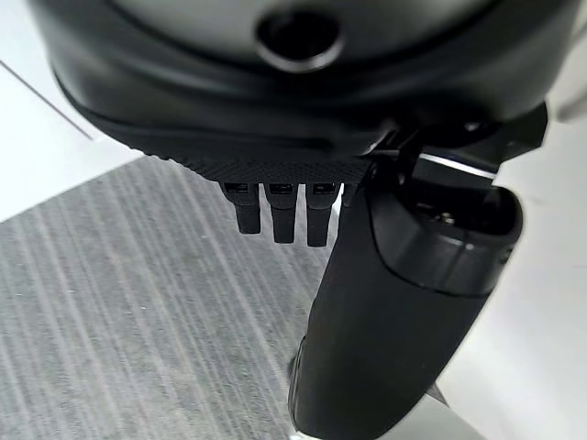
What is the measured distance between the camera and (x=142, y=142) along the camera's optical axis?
0.208 feet

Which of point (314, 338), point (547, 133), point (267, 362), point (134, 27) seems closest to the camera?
point (134, 27)

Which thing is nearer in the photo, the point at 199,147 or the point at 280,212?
the point at 199,147

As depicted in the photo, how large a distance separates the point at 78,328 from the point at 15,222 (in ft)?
0.90

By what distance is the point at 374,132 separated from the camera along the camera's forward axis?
0.190ft

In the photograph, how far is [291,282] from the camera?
56.5 centimetres

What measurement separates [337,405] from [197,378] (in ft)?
1.85

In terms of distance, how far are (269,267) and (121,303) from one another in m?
0.31

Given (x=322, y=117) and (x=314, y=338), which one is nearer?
(x=322, y=117)

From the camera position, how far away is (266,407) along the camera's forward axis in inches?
21.03

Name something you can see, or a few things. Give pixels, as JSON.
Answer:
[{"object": "grey striped floor", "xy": [138, 321]}]

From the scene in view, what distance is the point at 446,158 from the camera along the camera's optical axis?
5.6cm

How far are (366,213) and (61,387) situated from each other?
0.74 meters

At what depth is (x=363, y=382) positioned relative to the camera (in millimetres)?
71

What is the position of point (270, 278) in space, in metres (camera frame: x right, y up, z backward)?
(-0.075, -0.094, -0.565)

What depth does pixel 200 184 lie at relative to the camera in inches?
23.22

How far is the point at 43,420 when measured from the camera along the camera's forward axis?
0.51 metres

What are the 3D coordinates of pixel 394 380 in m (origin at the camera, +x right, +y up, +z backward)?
(0.022, -0.037, -0.069)
